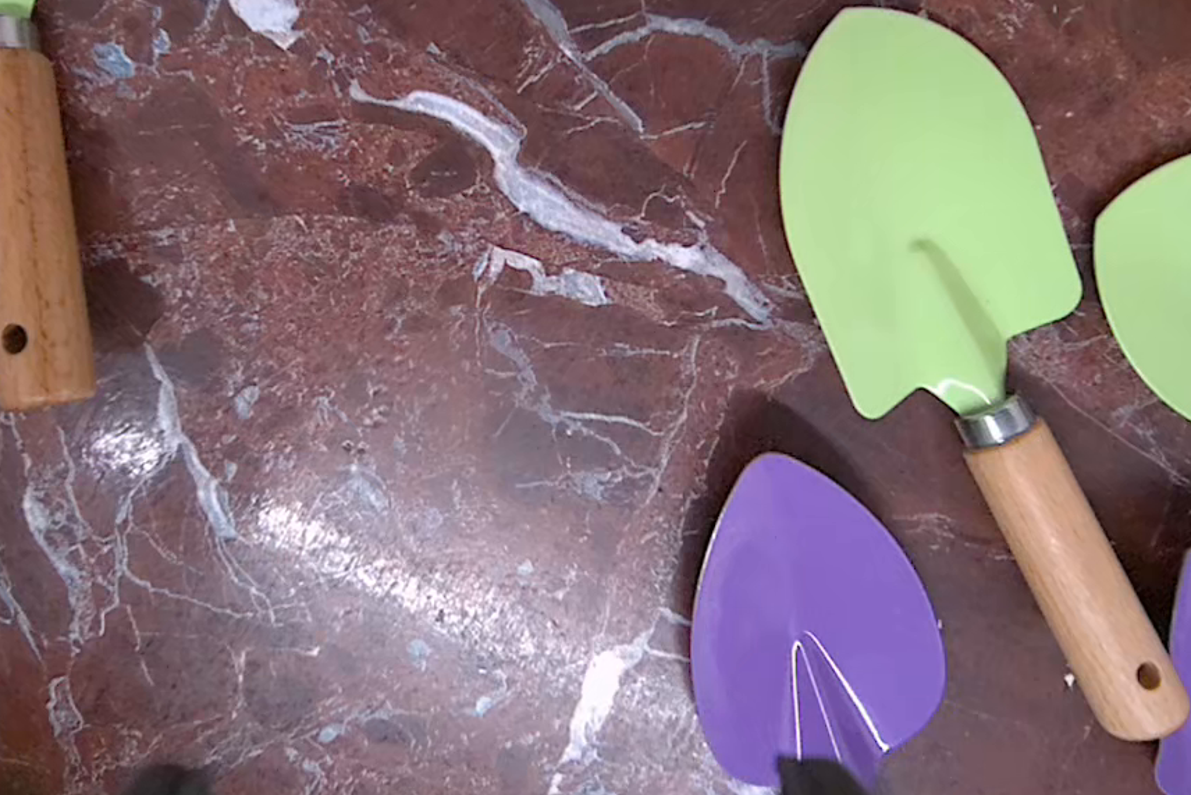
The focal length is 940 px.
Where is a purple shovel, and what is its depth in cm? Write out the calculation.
Location: (820, 621)
Opposite edges: (692, 620), (937, 620)
Apparent size = 937 - 692 = 245 px
True size ≈ 7.0 cm
Depth = focal length · true size / apparent size = 940 · 7.0 / 245 = 26.9 cm
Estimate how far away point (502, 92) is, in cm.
24.5
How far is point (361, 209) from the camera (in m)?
0.248
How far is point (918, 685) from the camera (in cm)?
26.7
